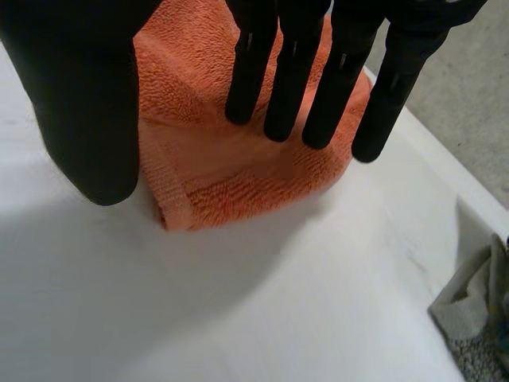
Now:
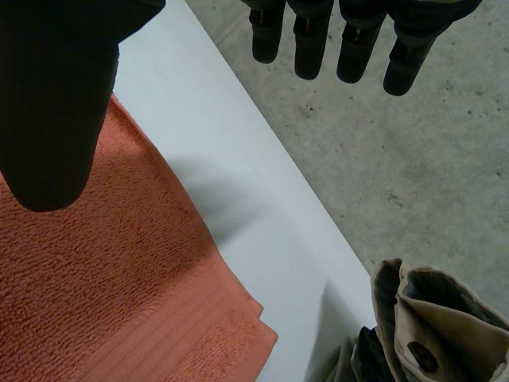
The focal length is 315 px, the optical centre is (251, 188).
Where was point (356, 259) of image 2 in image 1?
[483, 188]
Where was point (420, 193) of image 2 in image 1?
out of view
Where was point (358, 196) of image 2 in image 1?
[477, 119]
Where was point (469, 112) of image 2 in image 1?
out of view
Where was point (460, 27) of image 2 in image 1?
out of view
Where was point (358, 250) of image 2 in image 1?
[483, 179]
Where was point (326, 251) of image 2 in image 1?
[449, 173]
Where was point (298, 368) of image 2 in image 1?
[446, 255]
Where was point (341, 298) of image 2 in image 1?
[476, 214]
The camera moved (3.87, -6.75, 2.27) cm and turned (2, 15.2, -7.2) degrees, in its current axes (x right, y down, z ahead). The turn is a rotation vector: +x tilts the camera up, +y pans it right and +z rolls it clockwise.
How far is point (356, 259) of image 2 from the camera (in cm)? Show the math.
Match in image 1: (483, 188)
Lens distortion: small
Without the rotation = (483, 188) rotated by (-2, -15.2, 7.2) degrees = (371, 219)
Shift in y = 219 − 259 = -40 px
Pixels from centre = 219 − 188 = 31 px
Depth = (focal length × move down − pixels from centre × move ahead) ÷ shift = (315 × (-6.75) − 31 × 2.27) ÷ (-40) = (-2126.25 − 70.37) ÷ (-40) = -2196.62 ÷ (-40) = 54.9 cm
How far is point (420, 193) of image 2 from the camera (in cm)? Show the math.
Match in image 1: out of view, so can't triangulate
Estimated depth ≈ 50.0 cm
